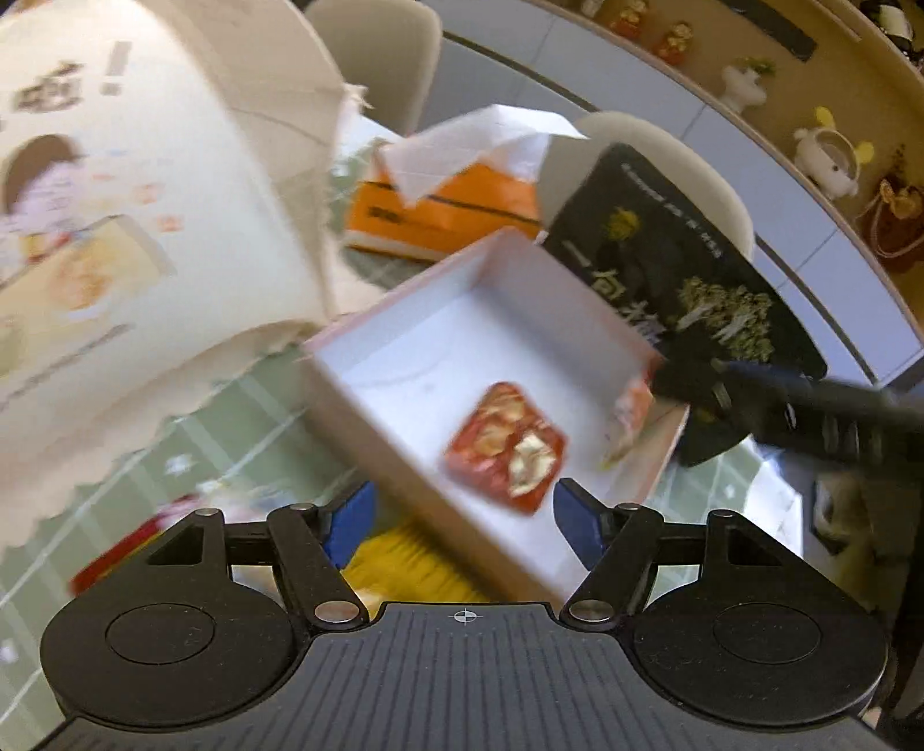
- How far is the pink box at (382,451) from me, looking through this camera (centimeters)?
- Approximately 21.9 centimeters.
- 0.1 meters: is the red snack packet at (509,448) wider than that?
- nope
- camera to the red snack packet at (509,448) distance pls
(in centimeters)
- That's 26.8 centimeters.
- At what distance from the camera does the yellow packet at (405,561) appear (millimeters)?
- The yellow packet at (405,561) sits about 206 millimeters away.
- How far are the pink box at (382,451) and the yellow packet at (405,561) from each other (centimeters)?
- About 5.8 centimeters apart.
